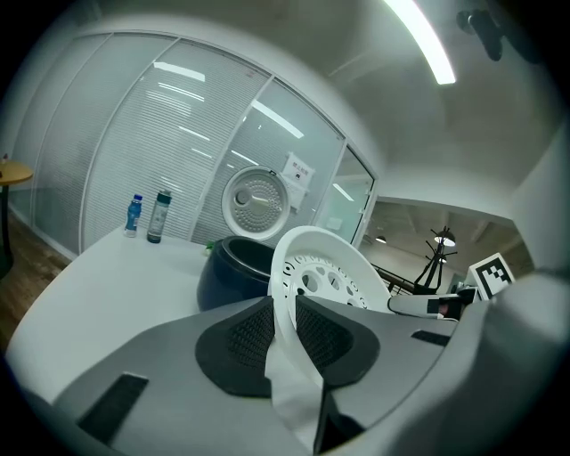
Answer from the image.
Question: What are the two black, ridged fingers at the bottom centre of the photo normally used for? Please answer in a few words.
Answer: Gripping objects

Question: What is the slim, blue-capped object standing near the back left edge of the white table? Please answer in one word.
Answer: Bottle

Question: Is the distance from the camera to point x=292, y=184 greater than the distance to point x=330, y=197? Return a boolean.
Answer: False

Question: i need the depth for point x=385, y=258
In m, please.
Answer: 4.73 m

Question: Does the camera see point x=389, y=188 from a shorter distance than the cooker seen at x=234, y=266? Return a boolean.
Answer: False

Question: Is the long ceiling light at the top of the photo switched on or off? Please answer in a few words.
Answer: Switched on

Question: At what distance from the camera does point x=384, y=196 appear? In m, please.
Answer: 1.88 m

